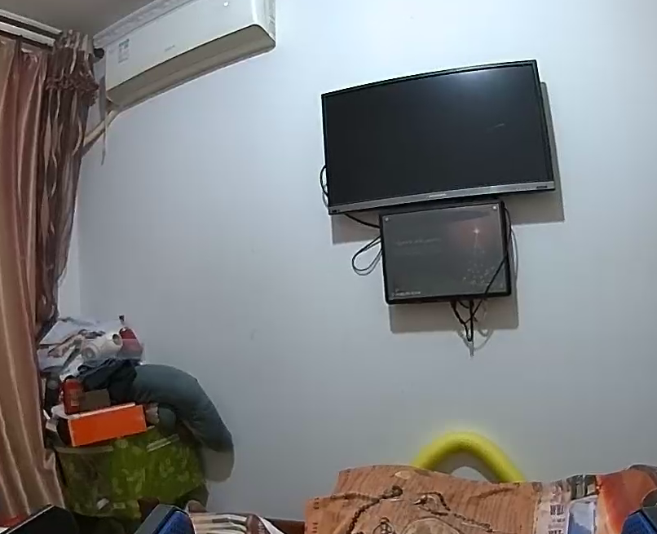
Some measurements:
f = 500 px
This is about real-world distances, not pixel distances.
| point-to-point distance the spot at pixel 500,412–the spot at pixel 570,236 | 2.0 ft |
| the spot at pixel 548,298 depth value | 4.8 ft |
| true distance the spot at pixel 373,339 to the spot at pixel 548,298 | 1.9 ft |
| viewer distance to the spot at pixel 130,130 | 7.2 ft |
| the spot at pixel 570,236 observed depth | 4.7 ft |
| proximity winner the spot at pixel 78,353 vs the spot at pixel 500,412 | The spot at pixel 500,412 |
